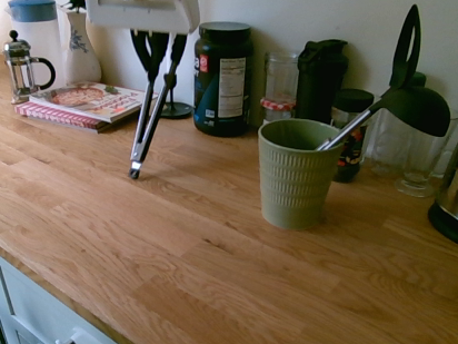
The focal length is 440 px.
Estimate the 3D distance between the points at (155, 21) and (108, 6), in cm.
8.6
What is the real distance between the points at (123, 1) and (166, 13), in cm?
7.7
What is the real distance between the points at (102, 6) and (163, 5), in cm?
11.4
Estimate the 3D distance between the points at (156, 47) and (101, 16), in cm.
10.5
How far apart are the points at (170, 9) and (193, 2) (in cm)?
3.9
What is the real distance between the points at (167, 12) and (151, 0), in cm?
3.1
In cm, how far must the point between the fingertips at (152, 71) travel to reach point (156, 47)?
5.9
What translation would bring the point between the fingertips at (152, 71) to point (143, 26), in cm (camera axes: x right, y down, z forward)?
-0.7, -5.1, -8.5
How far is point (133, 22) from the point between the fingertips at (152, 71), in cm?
10.5
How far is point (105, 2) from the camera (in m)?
0.73
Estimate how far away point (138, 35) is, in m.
0.76
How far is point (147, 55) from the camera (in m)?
0.79
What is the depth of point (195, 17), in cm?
69.5
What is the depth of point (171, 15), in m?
0.70
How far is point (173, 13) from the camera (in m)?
0.70
